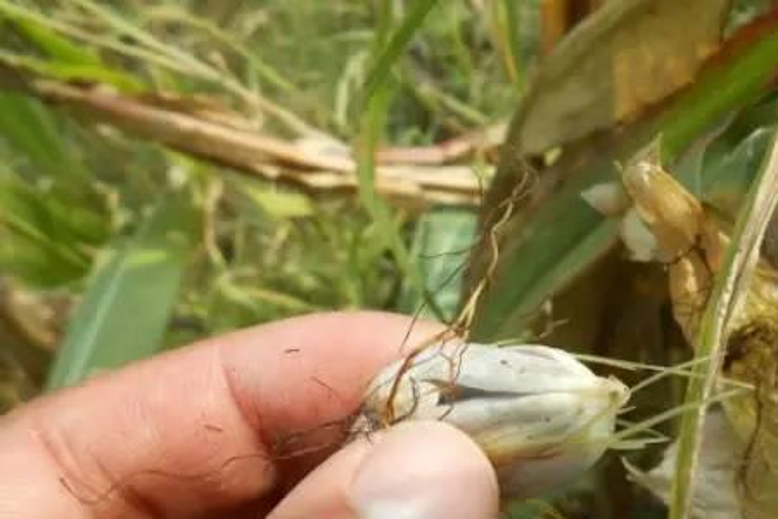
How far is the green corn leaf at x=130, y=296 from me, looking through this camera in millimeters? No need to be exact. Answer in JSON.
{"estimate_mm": 991}
